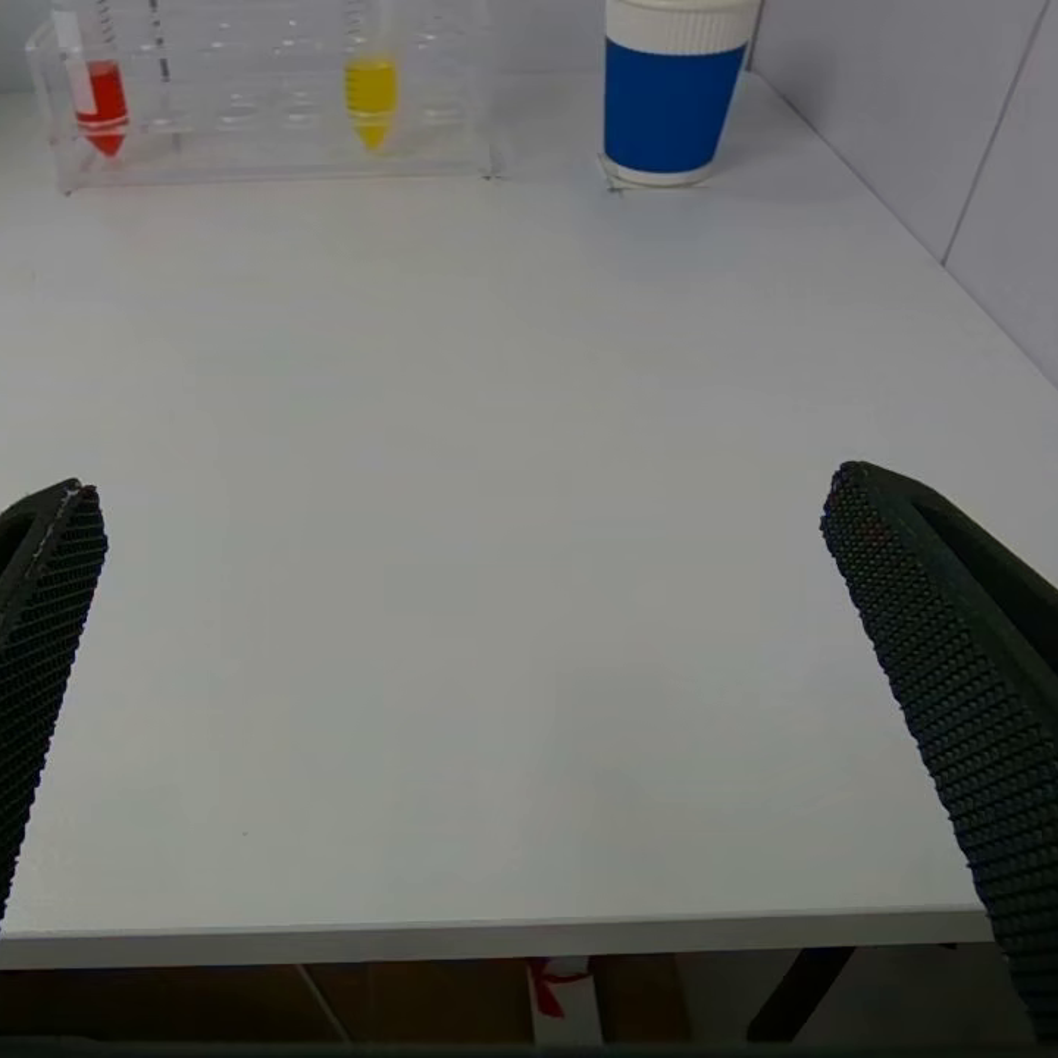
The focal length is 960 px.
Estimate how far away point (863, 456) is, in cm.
33.3
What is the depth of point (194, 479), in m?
0.33
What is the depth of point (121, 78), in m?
0.50
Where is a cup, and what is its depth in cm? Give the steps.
Position in the image: (667, 141)
Edge pixels: (605, 91), (732, 93)
Size in pixels = sqrt((732 - 605)**2 + (93 - 91)**2) = 127 px
True size ~ 6.1 cm
Depth = focal length * true size / size in pixels = 960 * 6.1 / 127 = 46.1 cm
